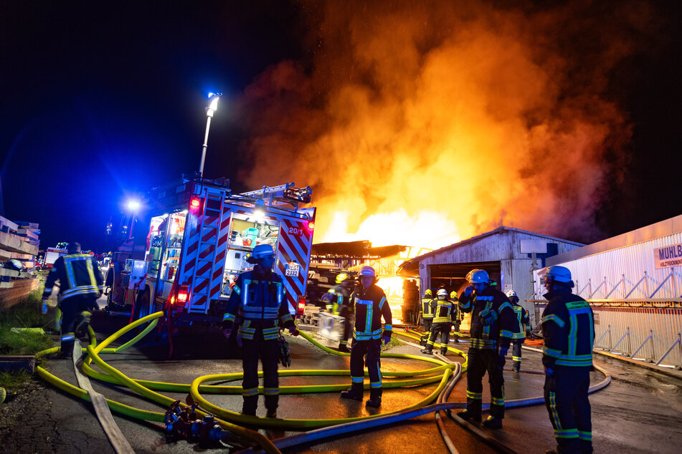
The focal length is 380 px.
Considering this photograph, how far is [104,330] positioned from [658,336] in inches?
532

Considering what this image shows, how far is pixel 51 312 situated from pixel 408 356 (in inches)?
391

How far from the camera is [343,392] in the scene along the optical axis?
16.7 feet

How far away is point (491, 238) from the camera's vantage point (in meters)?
18.8

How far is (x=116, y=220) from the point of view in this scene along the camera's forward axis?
10992mm

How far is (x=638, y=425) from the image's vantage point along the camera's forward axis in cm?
468

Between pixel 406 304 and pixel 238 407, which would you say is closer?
pixel 238 407

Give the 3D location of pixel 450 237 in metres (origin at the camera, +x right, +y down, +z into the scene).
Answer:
(8.07, 0.76, 27.97)

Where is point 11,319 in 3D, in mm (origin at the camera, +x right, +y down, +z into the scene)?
(-6656, 1863, 7691)

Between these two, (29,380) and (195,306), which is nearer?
(29,380)

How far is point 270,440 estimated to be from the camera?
3055mm

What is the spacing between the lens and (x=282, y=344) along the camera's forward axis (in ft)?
14.5

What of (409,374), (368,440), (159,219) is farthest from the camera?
(159,219)

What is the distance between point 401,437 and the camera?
3756 mm

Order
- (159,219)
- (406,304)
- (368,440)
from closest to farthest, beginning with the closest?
(368,440) < (159,219) < (406,304)

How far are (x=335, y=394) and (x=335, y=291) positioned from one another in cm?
164

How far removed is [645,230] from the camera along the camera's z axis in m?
10.4

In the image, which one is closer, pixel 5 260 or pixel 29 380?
pixel 29 380

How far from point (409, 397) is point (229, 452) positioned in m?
2.94

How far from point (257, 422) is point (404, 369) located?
4.43m

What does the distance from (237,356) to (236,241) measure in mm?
2317

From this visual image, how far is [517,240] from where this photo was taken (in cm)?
1814

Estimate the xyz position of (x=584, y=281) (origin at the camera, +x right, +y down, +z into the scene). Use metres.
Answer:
(8.57, 1.91, 13.41)
